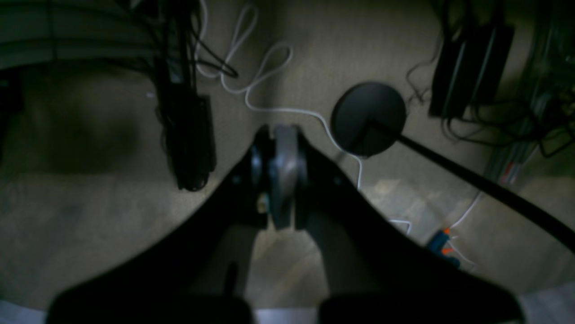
1. Does the gap between the lens and pixel 47,39 exceed 16 centimeters? Reply YES or NO.
YES
2. Does the gap between the lens and pixel 5,137 exceed 25 centimeters? Reply YES or NO.
YES
3. Does the gap between the lens and pixel 394,196 exceed 51 centimeters? Reply YES or NO.
YES
4. Does the gap between the lens and pixel 361,116 exceed 100 centimeters? Reply YES or NO.
NO
5. Does the gap between the lens and pixel 111,88 exceed 29 centimeters? Reply YES or NO.
YES
6. Does the gap between the lens and pixel 160,141 exceed 30 centimeters? Reply YES or NO.
YES
